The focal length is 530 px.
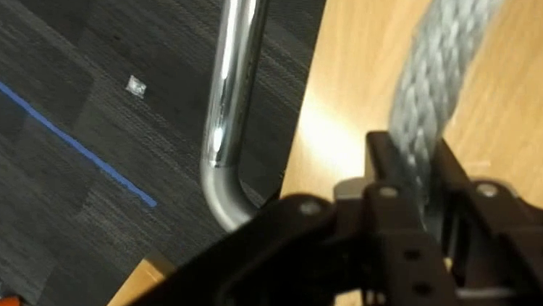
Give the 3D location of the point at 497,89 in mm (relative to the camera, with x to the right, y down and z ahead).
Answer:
(111, -31, 252)

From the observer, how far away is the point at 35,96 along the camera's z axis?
1749mm

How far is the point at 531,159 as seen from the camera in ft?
0.84

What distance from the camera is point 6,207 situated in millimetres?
2001

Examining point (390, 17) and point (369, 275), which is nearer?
point (369, 275)

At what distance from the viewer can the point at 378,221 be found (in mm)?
111

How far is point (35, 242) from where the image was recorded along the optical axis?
2.00 m

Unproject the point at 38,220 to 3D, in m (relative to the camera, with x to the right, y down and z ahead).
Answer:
(-0.806, 0.233, 1.948)

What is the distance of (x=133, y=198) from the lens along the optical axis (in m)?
1.71

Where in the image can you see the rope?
[452, 31]

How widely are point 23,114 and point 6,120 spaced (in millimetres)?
90

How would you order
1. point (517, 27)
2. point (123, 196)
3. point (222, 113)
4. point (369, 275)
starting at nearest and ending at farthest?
point (369, 275) → point (517, 27) → point (222, 113) → point (123, 196)

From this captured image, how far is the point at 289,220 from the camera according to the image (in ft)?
0.37

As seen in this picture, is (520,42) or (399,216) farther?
(520,42)

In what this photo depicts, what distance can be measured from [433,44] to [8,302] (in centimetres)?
235.1

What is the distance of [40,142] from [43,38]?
353 millimetres

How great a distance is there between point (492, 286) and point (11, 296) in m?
2.36

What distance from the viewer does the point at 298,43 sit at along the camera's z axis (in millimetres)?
1270
